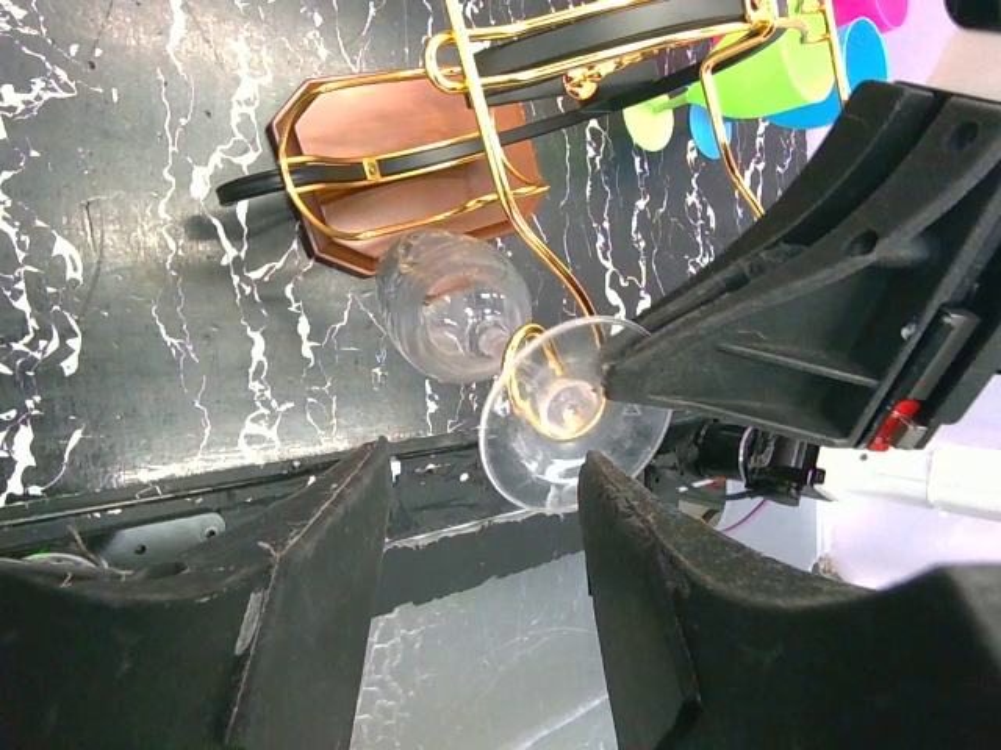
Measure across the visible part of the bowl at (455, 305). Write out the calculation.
Real size ≈ 6.4 cm
Edges: (410, 362), (486, 243)
Apparent size = √((486 - 410)² + (362 - 243)²) = 141 px
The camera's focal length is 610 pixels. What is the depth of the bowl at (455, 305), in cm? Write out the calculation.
Depth = focal length · real size / apparent size = 610 · 6.4 / 141 = 27.7 cm
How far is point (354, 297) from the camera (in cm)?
44.5
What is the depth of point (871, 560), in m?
0.823
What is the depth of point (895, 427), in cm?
18.6
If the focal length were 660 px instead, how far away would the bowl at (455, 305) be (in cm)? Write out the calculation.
Depth = focal length · real size / apparent size = 660 · 6.4 / 141 = 30.0 cm
